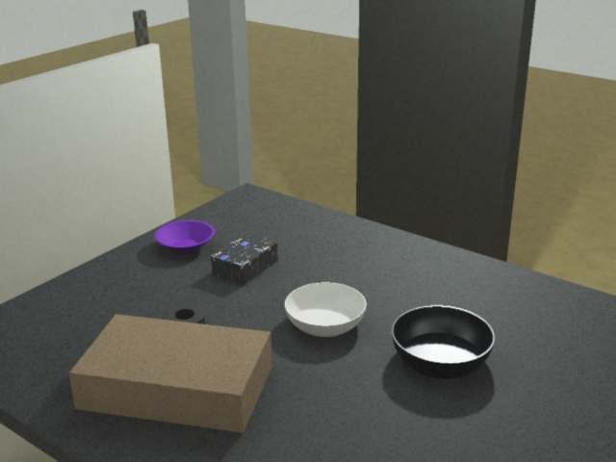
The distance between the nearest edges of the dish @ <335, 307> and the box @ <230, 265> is 0.118 meters.
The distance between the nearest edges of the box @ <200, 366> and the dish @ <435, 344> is 0.178 meters.
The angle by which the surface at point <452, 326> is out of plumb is 33 deg.
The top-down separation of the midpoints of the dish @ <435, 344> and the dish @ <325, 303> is 0.196 meters.
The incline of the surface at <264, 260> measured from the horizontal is 90 deg.
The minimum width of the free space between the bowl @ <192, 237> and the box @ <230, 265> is 0.053 meters.
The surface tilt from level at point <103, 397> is 90 deg.
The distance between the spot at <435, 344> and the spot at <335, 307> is 0.183 meters.
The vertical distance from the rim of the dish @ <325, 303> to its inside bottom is 0.030 meters.
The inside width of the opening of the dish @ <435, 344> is 0.145 meters.
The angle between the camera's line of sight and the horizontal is 27 deg.
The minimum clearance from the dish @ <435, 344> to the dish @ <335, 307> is 0.058 meters.
